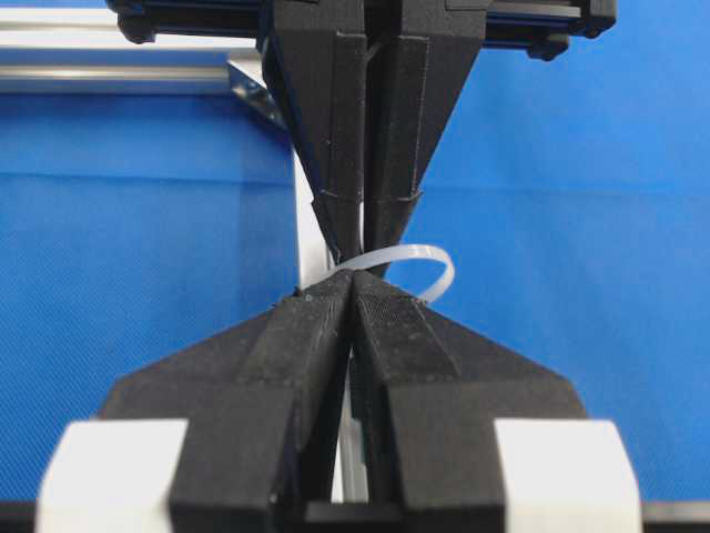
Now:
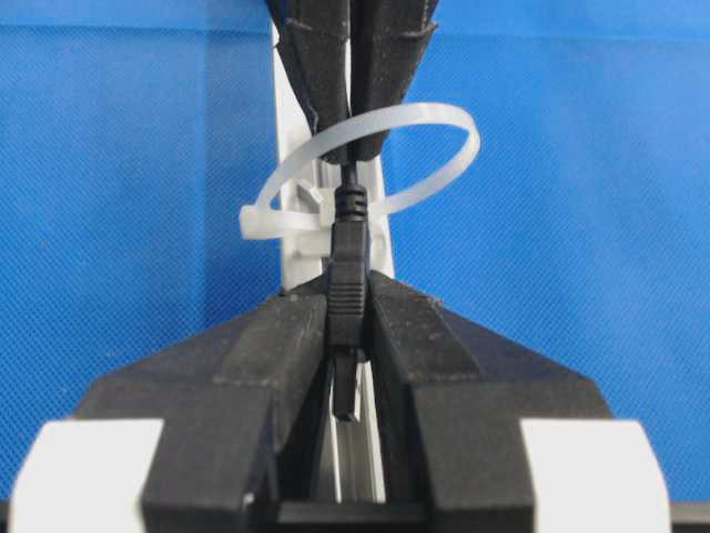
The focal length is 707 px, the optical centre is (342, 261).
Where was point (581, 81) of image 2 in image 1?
[537, 223]
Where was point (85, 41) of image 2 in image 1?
[145, 189]
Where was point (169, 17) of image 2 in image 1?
[210, 171]
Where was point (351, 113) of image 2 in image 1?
[363, 251]
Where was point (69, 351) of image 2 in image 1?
hidden
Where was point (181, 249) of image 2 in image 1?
hidden
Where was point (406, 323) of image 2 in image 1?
on the gripper
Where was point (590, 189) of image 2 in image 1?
[545, 308]
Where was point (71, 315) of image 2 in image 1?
hidden
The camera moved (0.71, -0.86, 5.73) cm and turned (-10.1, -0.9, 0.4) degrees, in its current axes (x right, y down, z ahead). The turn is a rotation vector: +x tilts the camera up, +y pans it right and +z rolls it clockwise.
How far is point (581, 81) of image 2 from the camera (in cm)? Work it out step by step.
In image 1: (537, 223)
Lens distortion: small
Without the rotation = (537, 223) rotated by (10.1, 0.9, -0.4) degrees = (554, 94)
Disparity in x = 554 − 581 = -27 px
Pixels from centre = 554 − 342 = 212 px
Depth = (focal length × move right − pixels from centre × move ahead) ÷ disparity = (707 × 0.71 − 212 × 5.73) ÷ (-27) = (501.97 − 1214.76) ÷ (-27) = -712.79 ÷ (-27) = 26.4 cm
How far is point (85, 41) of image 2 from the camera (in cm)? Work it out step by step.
In image 1: (145, 189)
Lens distortion: small
Without the rotation = (145, 189) rotated by (10.1, 0.9, -0.4) degrees = (149, 61)
Disparity in x = 149 − 85 = 64 px
Pixels from centre = 149 − 342 = -193 px
Depth = (focal length × move right − pixels from centre × move ahead) ÷ disparity = (707 × 0.71 − (-193) × 5.73) ÷ 64 = (501.97 − (-1105.89)) ÷ 64 = 1607.86 ÷ 64 = 25.1 cm
